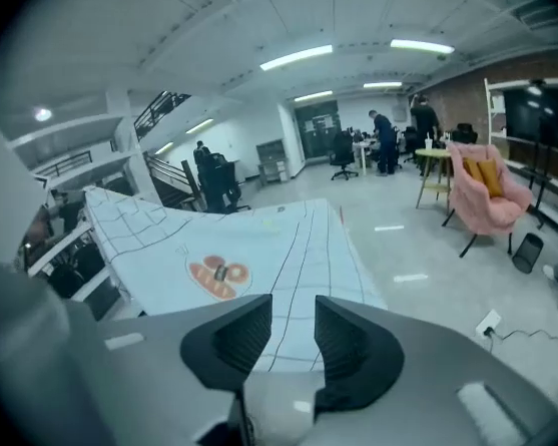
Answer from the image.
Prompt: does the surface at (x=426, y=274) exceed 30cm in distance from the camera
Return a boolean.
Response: true

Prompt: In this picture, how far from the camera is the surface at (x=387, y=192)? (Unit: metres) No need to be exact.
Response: about 2.02m

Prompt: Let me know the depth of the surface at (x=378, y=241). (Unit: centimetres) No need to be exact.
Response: about 124cm

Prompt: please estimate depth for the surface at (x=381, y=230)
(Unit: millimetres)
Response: about 1356mm

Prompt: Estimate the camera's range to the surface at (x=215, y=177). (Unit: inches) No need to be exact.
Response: about 66in

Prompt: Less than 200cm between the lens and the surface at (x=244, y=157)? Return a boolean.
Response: false

